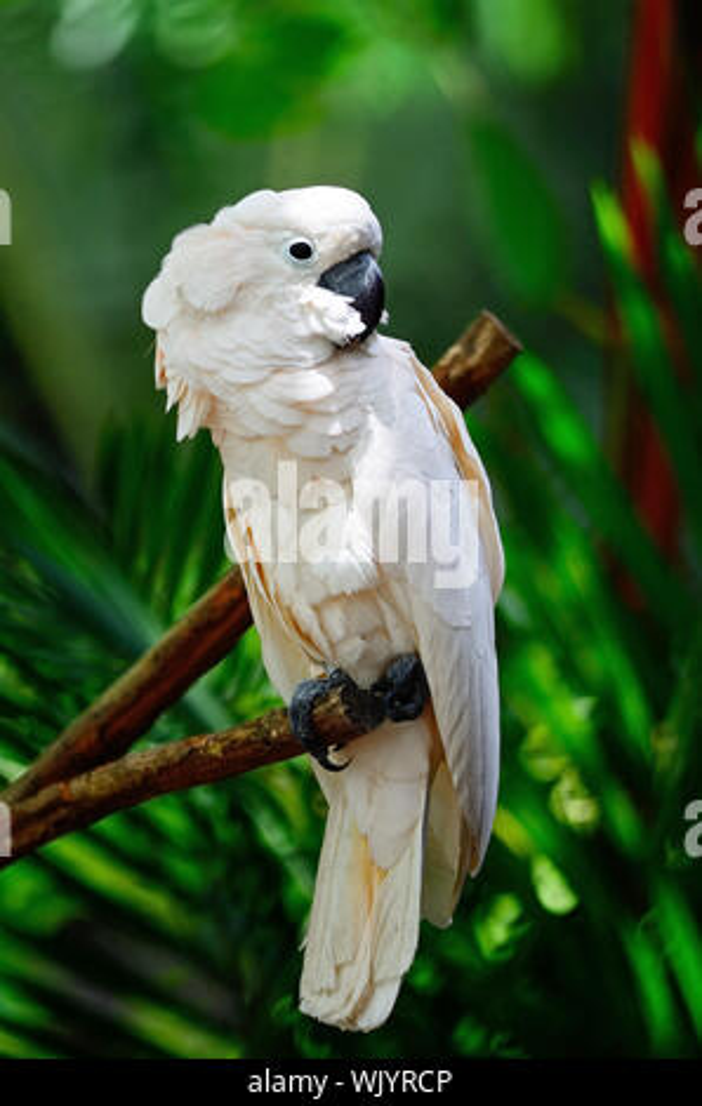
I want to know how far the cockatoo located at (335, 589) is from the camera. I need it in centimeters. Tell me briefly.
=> The distance from the camera to the cockatoo located at (335, 589) is 101.2 cm.
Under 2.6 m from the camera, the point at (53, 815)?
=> yes
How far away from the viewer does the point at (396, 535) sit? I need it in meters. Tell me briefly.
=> Seen from the camera, the point at (396, 535) lies at a depth of 1.009 m.
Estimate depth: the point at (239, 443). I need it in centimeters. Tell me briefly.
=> In camera coordinates, the point at (239, 443) has a depth of 101.3 cm.
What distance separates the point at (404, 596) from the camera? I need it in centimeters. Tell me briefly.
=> The point at (404, 596) appears at a camera distance of 102.0 cm.
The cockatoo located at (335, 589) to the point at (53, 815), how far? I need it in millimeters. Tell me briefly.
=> The 3D distance between the cockatoo located at (335, 589) and the point at (53, 815) comes to 249 mm.
